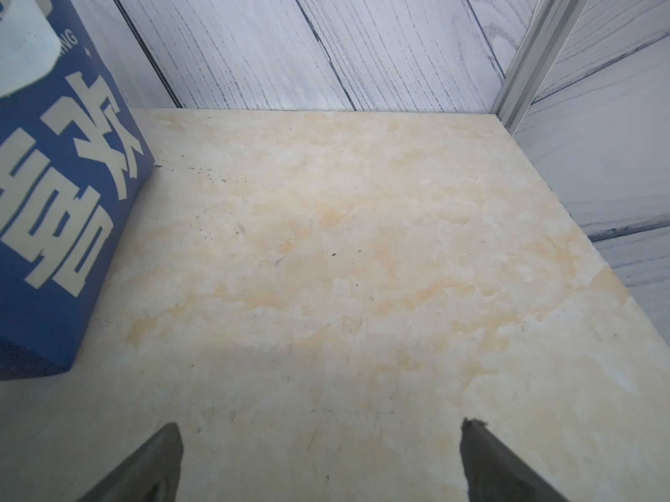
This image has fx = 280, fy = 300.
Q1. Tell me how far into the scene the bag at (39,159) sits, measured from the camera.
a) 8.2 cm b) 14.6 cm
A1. b) 14.6 cm

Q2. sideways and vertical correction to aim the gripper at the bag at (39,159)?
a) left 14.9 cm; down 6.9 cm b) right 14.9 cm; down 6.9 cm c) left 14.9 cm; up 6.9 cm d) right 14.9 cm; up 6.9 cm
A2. c) left 14.9 cm; up 6.9 cm

